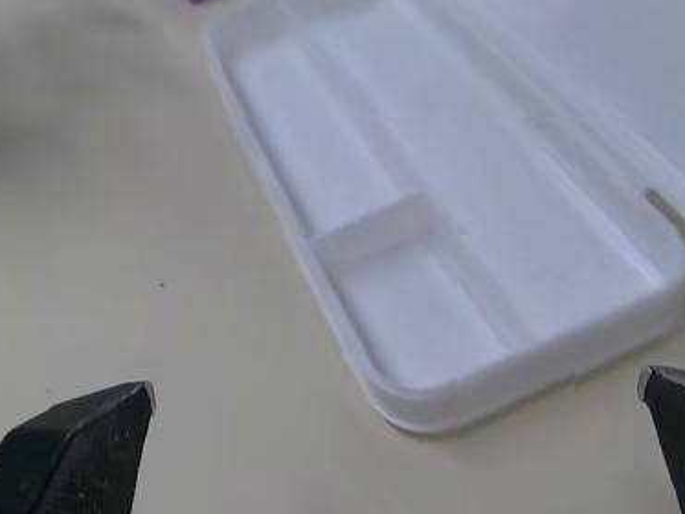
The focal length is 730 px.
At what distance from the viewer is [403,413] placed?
171 millimetres

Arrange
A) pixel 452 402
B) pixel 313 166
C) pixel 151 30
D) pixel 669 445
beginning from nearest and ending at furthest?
1. pixel 669 445
2. pixel 452 402
3. pixel 313 166
4. pixel 151 30

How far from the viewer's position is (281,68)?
0.280 m

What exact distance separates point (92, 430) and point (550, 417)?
0.120m

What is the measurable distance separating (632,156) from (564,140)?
21 millimetres

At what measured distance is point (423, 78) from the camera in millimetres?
261

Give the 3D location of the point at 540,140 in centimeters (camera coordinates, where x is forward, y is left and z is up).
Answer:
(22.7, -6.1, 3.5)

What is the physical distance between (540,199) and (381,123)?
63 mm

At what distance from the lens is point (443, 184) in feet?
0.733

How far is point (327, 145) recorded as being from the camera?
0.244 meters

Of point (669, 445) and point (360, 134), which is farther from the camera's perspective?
point (360, 134)

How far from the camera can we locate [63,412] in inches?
3.20

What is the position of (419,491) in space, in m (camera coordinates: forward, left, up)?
(0.161, -0.018, -0.053)

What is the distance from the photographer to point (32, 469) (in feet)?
0.221

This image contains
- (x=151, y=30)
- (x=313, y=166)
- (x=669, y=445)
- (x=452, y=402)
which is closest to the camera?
(x=669, y=445)

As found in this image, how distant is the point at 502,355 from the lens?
180 mm

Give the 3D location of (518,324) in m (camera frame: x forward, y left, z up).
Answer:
(0.186, -0.045, -0.017)

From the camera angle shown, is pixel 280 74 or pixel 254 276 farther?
pixel 280 74

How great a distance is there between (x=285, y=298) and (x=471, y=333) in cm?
5.3

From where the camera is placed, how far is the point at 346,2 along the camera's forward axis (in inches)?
11.95

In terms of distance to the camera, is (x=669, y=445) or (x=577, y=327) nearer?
(x=669, y=445)

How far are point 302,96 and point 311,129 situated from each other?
2.1 cm

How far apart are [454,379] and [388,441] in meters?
0.022
